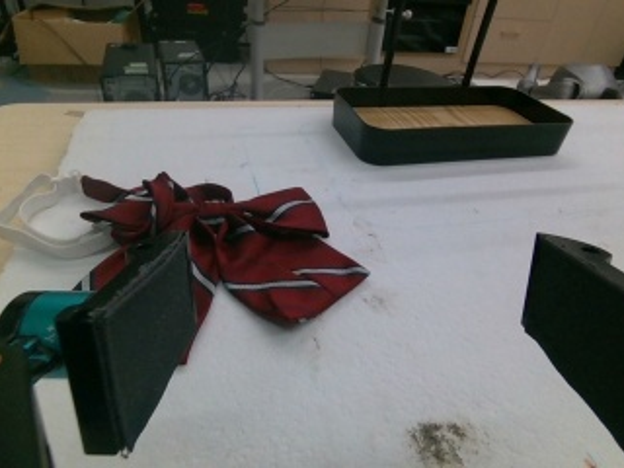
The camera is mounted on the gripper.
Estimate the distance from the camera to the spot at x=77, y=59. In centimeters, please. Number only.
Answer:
213.9
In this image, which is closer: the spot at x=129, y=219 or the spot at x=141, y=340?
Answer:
spot at x=141, y=340
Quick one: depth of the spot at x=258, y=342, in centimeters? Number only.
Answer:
19.0
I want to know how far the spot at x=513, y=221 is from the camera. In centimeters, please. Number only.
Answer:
28.5
